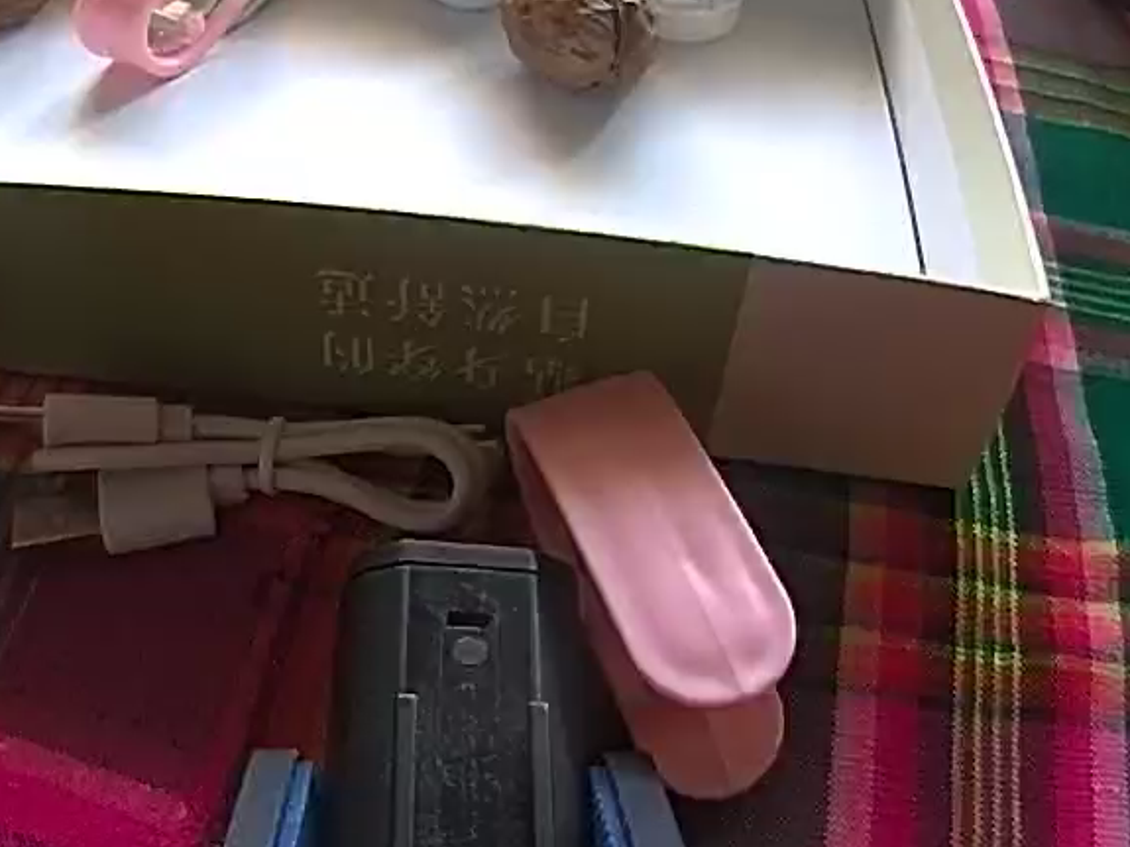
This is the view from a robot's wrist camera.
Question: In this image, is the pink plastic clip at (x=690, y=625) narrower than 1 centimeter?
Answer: nope

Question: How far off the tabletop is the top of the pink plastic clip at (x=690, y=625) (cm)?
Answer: 2.3

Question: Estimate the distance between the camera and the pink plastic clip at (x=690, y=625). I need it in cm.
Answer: 11.8

